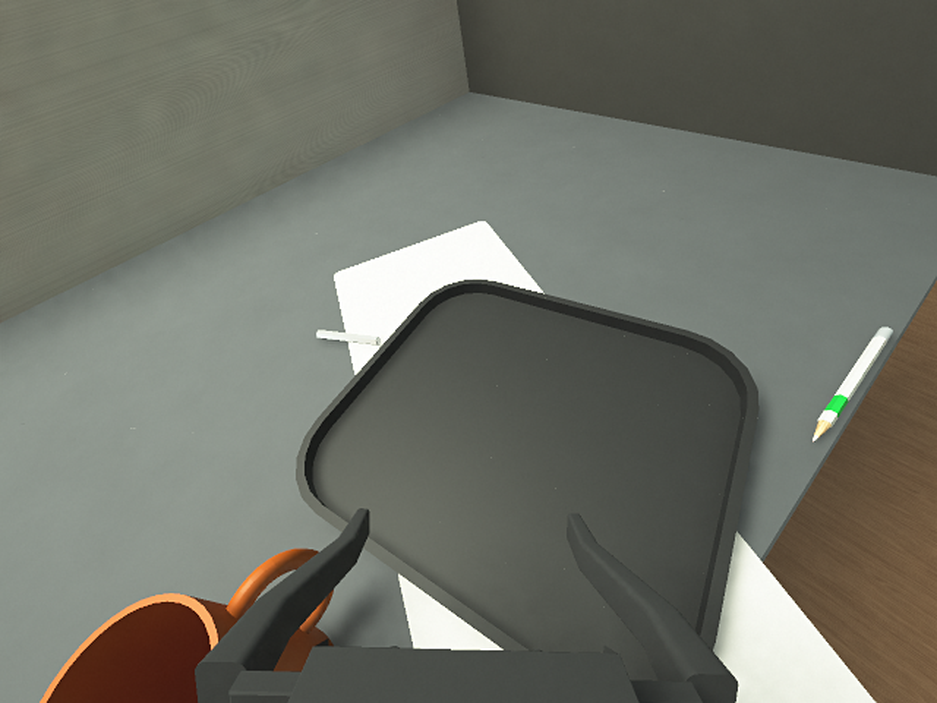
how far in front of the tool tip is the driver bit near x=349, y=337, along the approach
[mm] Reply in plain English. Depth-wise, along the approach, the driver bit near x=349, y=337 lies in front of the fingers by 241mm.
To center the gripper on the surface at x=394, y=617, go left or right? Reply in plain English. From the hand's current position, the surface at x=394, y=617 is to the left.
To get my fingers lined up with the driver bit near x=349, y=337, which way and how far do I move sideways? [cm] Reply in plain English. Taken left-right from the claw, the driver bit near x=349, y=337 is located 12.7cm to the left.
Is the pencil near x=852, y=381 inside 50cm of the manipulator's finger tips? Yes.
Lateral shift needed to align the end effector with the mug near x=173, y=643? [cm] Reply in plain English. The horizontal offset in the image from the tool tip to the mug near x=173, y=643 is 14.7cm to the left.
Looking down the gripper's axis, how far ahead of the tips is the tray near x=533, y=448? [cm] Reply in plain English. The approach depth from the fingertips to the tray near x=533, y=448 is about 12.3cm.
